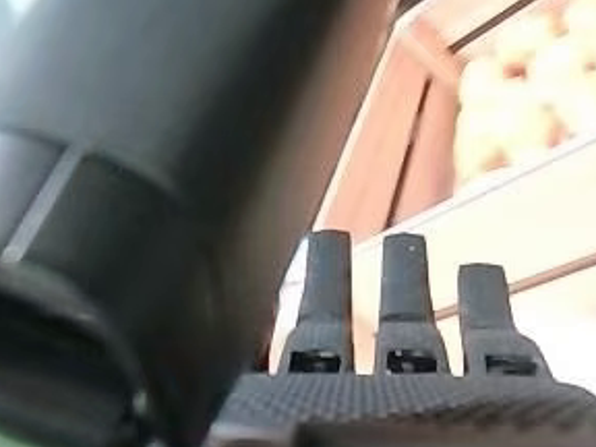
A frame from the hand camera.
<question>What is the distance between the camera and the spot at pixel (547, 299)? (Unit: inches)</question>
<answer>14.9</answer>
<question>What distance separates the spot at pixel (174, 410) from the camera? (Unit: inches)</question>
<answer>2.3</answer>
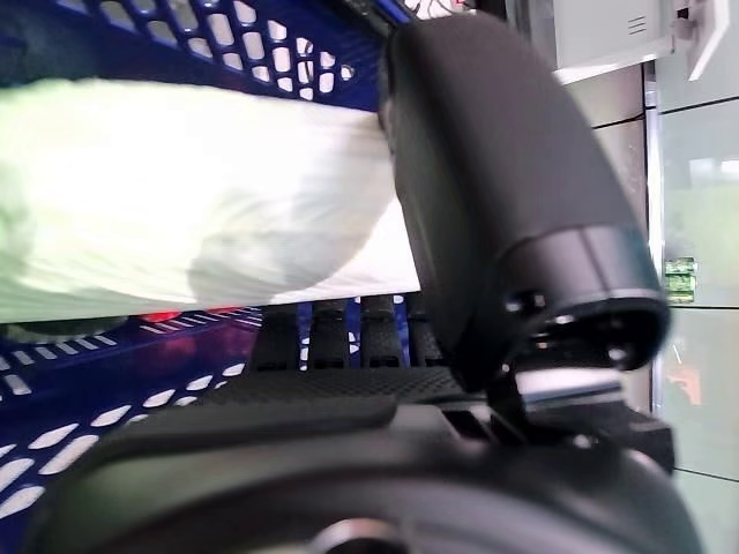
<question>What is the distance between the camera and the spot at pixel (269, 69)? (Unit: inches)</question>
<answer>11.4</answer>
<question>What distance separates the spot at pixel (277, 31) from the camera? (Unit: inches)</question>
<answer>9.9</answer>
